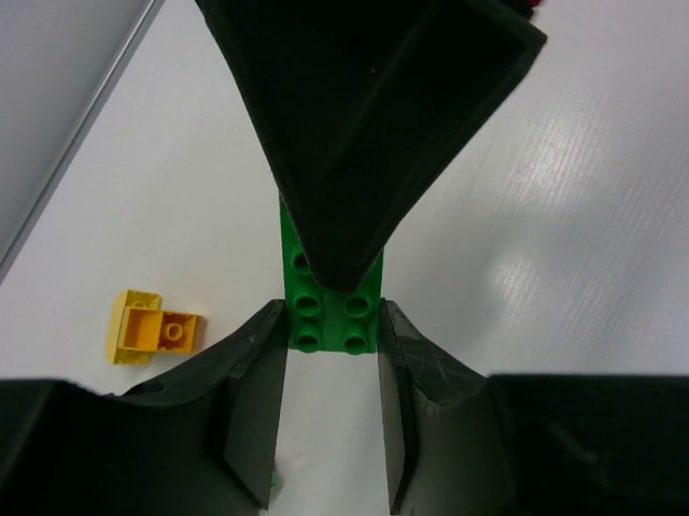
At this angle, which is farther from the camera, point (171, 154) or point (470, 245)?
point (171, 154)

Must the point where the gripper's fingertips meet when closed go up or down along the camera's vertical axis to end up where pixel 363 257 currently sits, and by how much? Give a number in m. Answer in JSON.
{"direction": "up", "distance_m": 0.018}

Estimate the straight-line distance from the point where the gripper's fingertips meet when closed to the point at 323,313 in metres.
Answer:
0.013

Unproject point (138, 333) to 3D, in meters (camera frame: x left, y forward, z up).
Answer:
(0.163, 0.325, -0.055)

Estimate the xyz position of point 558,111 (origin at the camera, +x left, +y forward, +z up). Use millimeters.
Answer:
(-156, 309, 113)

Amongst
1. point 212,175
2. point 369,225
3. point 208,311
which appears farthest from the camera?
point 212,175

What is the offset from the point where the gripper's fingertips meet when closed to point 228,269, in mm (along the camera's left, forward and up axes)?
(98, 218, 11)

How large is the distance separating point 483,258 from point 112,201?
0.365 m

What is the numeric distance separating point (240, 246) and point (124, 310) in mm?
104

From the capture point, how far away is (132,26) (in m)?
0.499

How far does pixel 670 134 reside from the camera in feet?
0.924

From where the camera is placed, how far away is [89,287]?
0.412m

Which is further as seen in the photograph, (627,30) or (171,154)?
(171,154)

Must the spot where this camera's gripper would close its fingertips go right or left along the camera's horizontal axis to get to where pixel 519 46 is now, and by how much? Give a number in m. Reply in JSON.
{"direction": "right", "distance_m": 0.038}

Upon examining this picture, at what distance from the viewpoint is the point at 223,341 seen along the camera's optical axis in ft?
0.341

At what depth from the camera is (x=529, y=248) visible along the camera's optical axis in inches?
11.59

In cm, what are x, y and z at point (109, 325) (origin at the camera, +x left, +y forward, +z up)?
(20.6, 36.1, -5.3)

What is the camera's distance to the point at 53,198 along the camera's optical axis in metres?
0.454

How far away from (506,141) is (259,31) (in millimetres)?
279

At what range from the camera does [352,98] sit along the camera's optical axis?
0.289ft

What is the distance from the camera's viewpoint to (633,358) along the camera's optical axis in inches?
10.29

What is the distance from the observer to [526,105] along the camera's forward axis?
316 millimetres

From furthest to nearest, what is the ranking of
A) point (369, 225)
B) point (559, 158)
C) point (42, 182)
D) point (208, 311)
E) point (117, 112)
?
1. point (42, 182)
2. point (117, 112)
3. point (208, 311)
4. point (559, 158)
5. point (369, 225)

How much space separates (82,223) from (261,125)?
433 mm

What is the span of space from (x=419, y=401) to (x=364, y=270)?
0.052 m

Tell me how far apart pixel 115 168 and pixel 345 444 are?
35.8 centimetres

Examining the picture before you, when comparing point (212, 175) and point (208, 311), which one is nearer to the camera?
point (208, 311)
